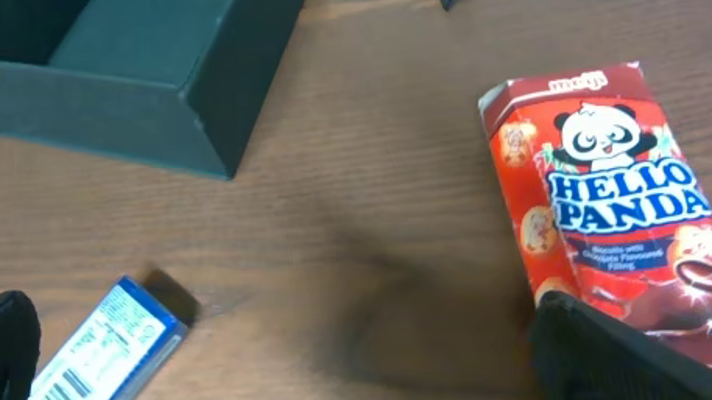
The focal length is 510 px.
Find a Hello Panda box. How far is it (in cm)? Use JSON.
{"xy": [620, 235], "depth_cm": 19.1}
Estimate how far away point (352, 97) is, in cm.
30.4
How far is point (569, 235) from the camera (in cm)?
19.4
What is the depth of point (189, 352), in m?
0.241
